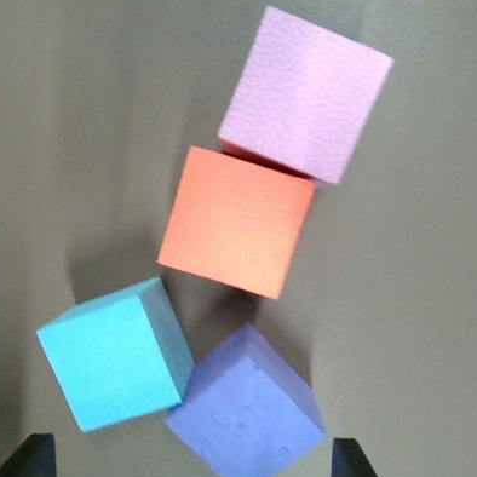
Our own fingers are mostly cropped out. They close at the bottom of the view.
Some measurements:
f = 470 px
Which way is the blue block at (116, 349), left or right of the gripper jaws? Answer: left
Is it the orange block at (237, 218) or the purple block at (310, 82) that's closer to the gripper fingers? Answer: orange block
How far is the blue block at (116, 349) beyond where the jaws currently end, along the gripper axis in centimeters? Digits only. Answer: 8.1
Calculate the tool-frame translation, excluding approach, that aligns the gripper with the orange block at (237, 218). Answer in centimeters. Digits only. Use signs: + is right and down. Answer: 1.7, -8.8
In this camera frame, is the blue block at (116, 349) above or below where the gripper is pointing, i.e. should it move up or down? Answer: up
